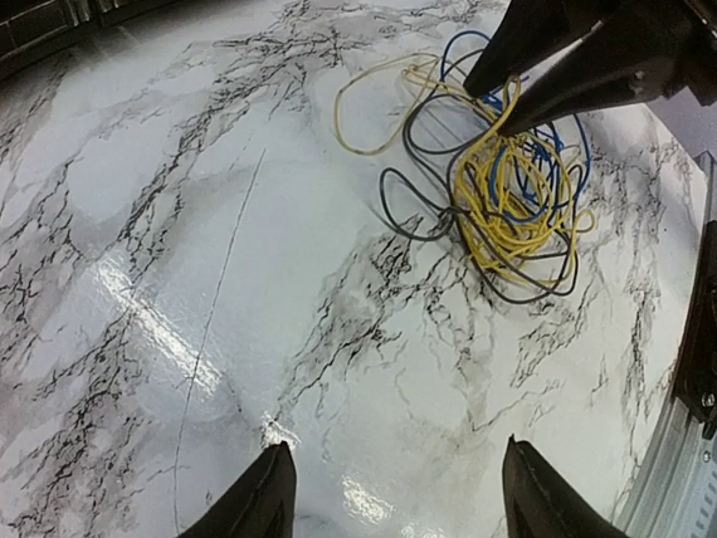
In the pointing direction, the distance still to close between the jaws and the marble at x=206, y=298 is 8.0 centimetres.
Lining my fingers up with the marble at x=206, y=298 takes a sideways move of 8.1 centimetres left.
